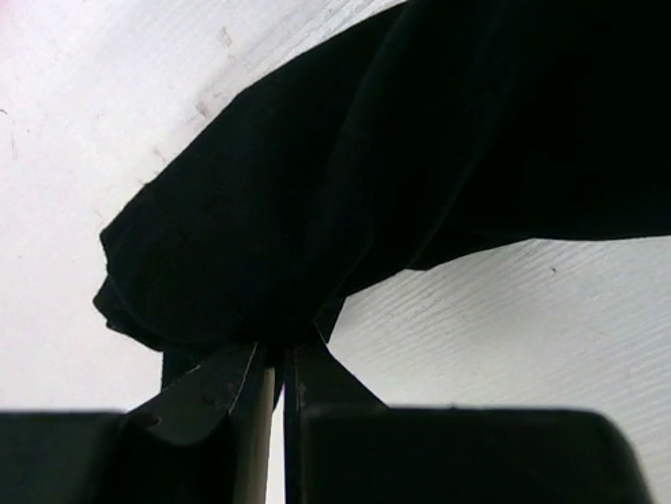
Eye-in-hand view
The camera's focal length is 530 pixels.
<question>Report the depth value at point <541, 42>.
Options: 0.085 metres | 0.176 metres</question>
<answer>0.176 metres</answer>
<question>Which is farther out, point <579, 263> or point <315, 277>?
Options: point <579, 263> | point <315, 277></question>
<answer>point <579, 263></answer>
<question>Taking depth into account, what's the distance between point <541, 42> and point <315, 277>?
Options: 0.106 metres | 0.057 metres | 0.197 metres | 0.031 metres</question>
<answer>0.106 metres</answer>
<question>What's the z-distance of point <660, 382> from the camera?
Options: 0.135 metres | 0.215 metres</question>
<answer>0.215 metres</answer>
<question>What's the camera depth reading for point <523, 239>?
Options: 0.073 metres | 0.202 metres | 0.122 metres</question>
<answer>0.202 metres</answer>
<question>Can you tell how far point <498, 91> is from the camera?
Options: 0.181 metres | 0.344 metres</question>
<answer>0.181 metres</answer>
